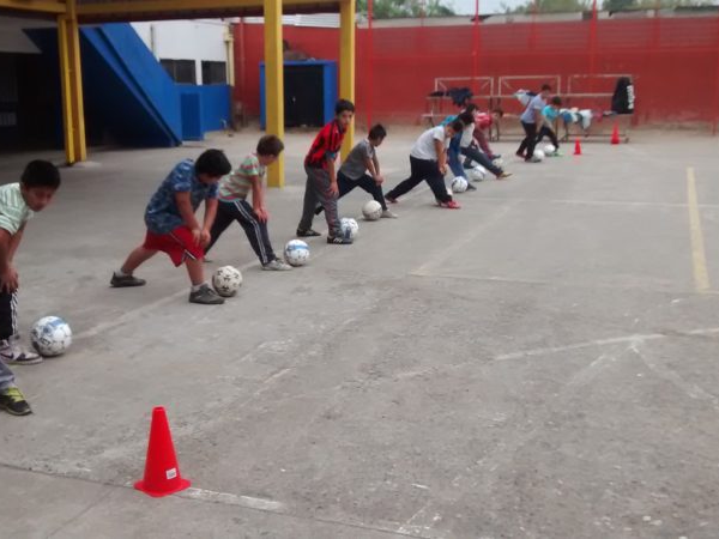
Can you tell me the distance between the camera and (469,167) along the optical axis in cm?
1693

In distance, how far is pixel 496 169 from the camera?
16.3 metres

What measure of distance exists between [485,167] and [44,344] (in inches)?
453

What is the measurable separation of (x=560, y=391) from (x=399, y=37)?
2592 cm

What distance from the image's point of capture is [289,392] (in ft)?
17.2

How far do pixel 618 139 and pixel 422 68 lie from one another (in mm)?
7464

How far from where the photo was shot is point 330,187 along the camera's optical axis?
10206 mm

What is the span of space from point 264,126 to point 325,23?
35.9ft

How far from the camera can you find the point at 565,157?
21.0m

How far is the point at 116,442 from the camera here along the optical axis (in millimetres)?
4473

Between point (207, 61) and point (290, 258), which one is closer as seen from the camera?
point (290, 258)

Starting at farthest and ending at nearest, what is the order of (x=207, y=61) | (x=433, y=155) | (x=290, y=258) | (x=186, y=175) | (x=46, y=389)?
(x=207, y=61) > (x=433, y=155) > (x=290, y=258) > (x=186, y=175) > (x=46, y=389)

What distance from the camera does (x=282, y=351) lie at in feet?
19.9

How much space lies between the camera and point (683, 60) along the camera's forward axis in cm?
2706

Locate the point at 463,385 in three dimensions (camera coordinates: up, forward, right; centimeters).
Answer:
(-73, 541, 66)

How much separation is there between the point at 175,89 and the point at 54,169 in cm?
2008

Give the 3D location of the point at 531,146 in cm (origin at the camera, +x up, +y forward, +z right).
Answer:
(285, 1986, 399)

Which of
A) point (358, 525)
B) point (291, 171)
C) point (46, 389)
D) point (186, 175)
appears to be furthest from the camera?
point (291, 171)

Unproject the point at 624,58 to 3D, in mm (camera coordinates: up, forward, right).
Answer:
(6775, 27531, 8484)

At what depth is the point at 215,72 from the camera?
32.3 m

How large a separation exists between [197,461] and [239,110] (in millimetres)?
28692

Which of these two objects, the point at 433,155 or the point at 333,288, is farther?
the point at 433,155

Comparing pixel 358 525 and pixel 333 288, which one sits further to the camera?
pixel 333 288
